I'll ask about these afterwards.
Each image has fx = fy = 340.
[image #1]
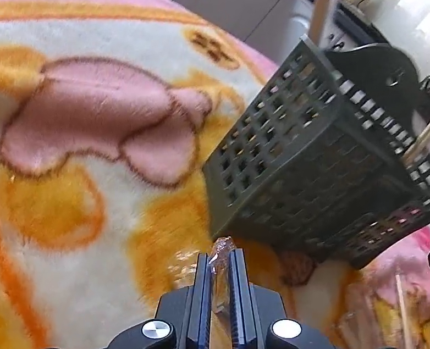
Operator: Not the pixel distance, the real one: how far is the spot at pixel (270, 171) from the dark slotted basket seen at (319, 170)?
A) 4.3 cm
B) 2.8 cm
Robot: B) 2.8 cm
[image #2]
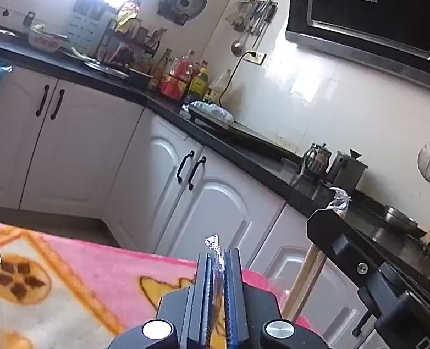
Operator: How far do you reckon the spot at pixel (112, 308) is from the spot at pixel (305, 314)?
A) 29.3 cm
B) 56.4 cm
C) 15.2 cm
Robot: B) 56.4 cm
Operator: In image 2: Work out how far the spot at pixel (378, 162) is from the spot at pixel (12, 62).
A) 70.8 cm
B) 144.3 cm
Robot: B) 144.3 cm
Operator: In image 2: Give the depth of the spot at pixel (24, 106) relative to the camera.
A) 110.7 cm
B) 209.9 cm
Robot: A) 110.7 cm
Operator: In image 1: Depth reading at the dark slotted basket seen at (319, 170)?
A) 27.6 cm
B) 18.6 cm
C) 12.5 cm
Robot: B) 18.6 cm
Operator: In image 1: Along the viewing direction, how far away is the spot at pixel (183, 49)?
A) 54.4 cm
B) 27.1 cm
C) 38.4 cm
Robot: C) 38.4 cm
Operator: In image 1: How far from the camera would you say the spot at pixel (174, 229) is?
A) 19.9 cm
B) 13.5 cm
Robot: A) 19.9 cm
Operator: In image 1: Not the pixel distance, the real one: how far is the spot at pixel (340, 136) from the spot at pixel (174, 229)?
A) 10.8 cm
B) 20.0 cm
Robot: A) 10.8 cm
